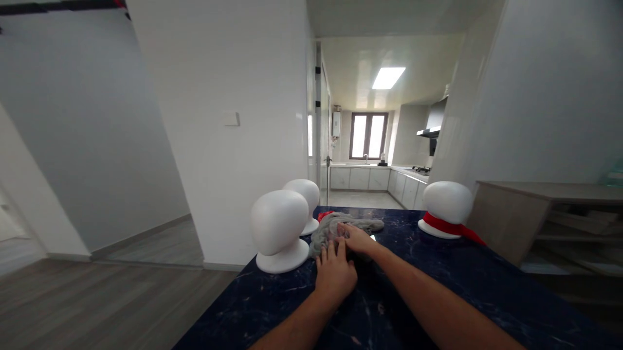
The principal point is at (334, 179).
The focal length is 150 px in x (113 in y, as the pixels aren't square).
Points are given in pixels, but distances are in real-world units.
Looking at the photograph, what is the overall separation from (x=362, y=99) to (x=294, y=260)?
154.65 inches

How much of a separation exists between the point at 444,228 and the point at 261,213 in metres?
0.712

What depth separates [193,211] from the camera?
111.4 cm

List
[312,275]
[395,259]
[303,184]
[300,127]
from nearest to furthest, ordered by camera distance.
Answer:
[395,259] < [312,275] < [303,184] < [300,127]

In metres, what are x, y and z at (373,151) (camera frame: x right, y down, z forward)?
(0.982, -0.958, 3.881)

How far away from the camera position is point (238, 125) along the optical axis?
2.731 feet

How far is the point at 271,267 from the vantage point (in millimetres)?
438

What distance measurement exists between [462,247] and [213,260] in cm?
174.6

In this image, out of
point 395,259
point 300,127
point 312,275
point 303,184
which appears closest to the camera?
point 395,259

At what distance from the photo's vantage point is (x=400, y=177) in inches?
118.29

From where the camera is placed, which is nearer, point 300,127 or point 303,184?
point 303,184

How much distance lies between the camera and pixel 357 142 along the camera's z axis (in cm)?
384.6

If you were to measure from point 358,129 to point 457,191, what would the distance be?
356.4 centimetres

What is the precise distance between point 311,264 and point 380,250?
222 millimetres

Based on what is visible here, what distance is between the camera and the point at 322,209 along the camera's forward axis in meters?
1.219

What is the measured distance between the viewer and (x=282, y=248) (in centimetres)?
40.7

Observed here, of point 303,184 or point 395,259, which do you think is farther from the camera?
point 303,184

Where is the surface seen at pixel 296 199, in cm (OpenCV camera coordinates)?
(-11.4, 7.7, 45.4)

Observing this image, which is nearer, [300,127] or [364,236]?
[364,236]

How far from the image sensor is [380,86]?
77.30 inches

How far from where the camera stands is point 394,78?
1807 mm

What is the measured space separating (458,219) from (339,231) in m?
0.453

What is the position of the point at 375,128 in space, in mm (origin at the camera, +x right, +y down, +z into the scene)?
(964, -1612, 3666)
